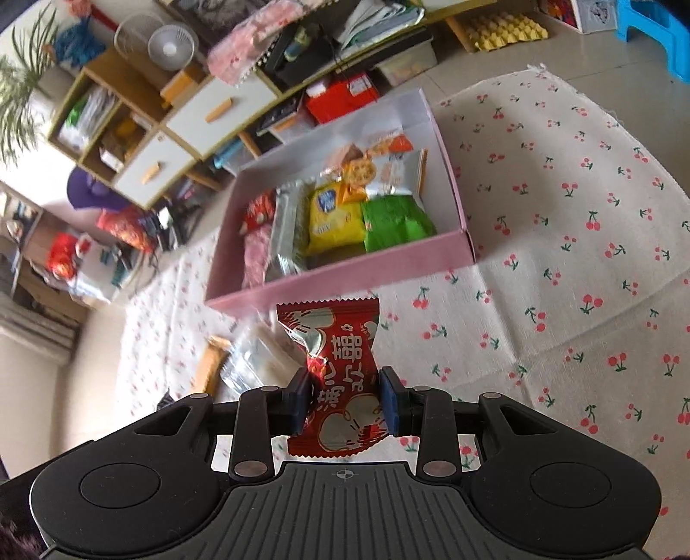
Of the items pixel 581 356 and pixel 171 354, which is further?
pixel 171 354

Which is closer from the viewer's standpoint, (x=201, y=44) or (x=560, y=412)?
(x=560, y=412)

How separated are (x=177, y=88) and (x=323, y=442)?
3.607ft

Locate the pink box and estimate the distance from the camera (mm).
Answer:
[345, 276], 241 mm

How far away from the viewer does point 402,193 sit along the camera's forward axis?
21.5 centimetres

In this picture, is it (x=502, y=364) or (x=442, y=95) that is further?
(x=442, y=95)

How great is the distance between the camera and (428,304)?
23.0 cm

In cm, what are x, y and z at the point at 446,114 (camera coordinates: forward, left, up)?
(29.5, -10.9, 19.7)

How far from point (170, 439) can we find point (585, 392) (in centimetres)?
20.7

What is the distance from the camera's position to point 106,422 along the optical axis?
3.794ft

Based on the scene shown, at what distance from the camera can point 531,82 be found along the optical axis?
244mm

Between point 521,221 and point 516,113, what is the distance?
13.2 cm

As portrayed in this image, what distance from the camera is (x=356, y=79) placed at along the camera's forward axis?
843 mm

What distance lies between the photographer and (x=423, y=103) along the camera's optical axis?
28.5cm

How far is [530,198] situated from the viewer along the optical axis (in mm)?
215

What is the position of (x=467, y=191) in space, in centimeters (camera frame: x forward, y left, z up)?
(24.9, -10.3, 9.0)

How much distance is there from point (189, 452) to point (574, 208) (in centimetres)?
26.5

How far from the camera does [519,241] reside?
0.209 meters
